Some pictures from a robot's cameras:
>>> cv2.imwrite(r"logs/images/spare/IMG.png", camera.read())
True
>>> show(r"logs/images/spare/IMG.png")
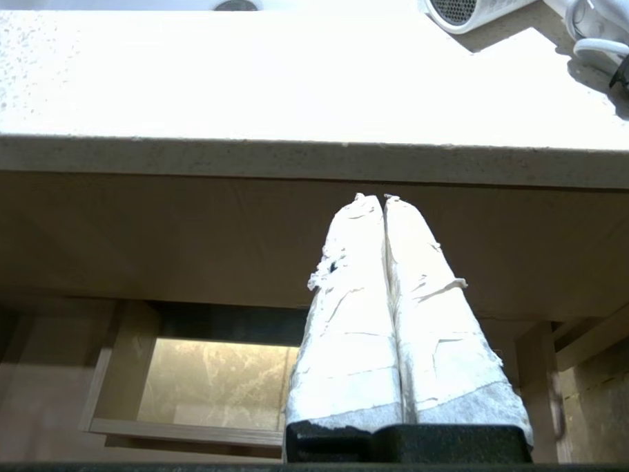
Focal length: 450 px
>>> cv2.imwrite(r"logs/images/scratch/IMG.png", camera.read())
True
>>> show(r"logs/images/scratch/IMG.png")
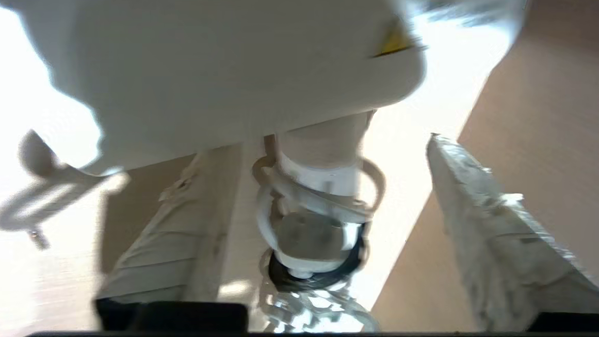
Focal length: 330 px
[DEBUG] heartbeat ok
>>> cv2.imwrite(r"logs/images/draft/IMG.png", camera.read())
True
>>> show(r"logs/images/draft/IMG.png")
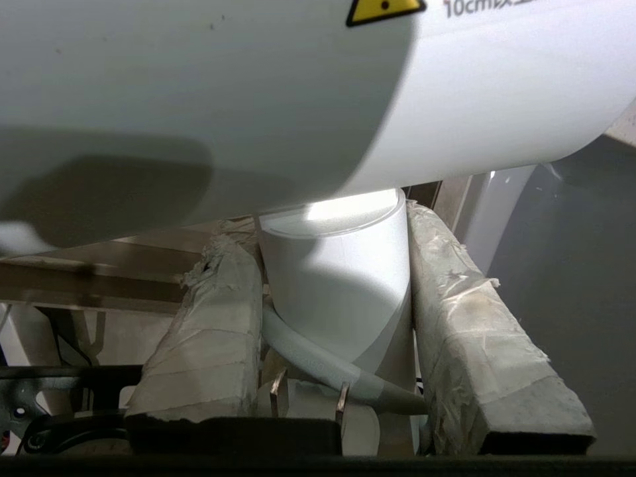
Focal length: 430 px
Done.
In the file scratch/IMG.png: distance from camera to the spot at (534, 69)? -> 13.0 centimetres
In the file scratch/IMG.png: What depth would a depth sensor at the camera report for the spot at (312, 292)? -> 15.4 centimetres
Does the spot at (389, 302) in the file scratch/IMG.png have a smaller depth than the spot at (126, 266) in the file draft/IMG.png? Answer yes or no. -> Yes
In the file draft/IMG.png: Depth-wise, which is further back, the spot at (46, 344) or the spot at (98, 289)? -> The spot at (46, 344)
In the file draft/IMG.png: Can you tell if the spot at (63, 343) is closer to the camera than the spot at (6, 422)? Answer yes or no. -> No
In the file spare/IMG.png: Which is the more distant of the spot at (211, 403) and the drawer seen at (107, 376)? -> The spot at (211, 403)
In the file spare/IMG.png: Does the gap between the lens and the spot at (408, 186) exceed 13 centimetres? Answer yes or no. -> Yes
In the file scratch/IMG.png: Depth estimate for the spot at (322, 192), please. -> 12.7 centimetres
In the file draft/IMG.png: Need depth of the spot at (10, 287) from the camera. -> 57.8 centimetres
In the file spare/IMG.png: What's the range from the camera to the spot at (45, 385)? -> 77.8 centimetres
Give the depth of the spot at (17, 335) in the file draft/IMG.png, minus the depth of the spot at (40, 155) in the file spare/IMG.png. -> 42.8 centimetres
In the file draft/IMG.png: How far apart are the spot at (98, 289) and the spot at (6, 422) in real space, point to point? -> 38.5 centimetres
